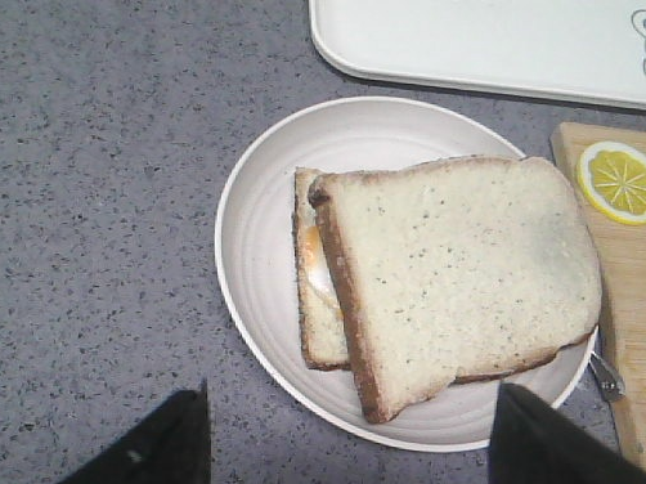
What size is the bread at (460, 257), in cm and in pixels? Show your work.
Actual size ≈ 10.5 cm
Opposite edges: (437, 163), (490, 378)
Size in pixels = sqrt((490 - 437)^2 + (378 - 163)^2) = 221 px
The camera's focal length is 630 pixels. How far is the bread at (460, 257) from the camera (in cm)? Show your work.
Depth = focal length * actual size / size in pixels = 630 * 10.5 / 221 = 29.9 cm
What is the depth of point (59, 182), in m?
0.318
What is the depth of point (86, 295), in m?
0.294
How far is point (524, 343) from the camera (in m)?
0.299
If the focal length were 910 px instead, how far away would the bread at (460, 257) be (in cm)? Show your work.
Depth = focal length * actual size / size in pixels = 910 * 10.5 / 221 = 43.2 cm
